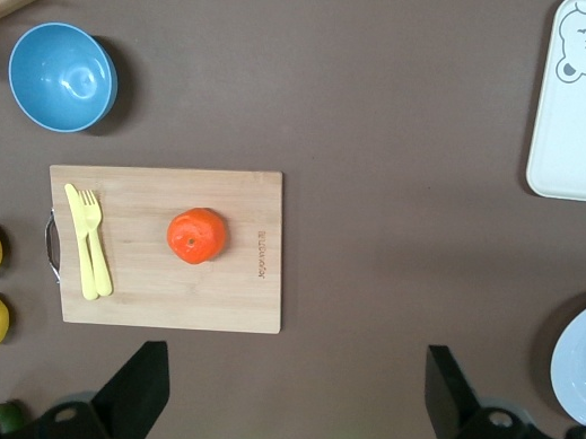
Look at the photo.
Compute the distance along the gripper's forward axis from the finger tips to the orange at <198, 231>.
It's 15.8 in.
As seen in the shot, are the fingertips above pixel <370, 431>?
Yes.
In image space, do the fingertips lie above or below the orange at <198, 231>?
The fingertips appear below the orange at <198, 231> in the picture.
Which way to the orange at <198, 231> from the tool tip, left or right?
The orange at <198, 231>? left.
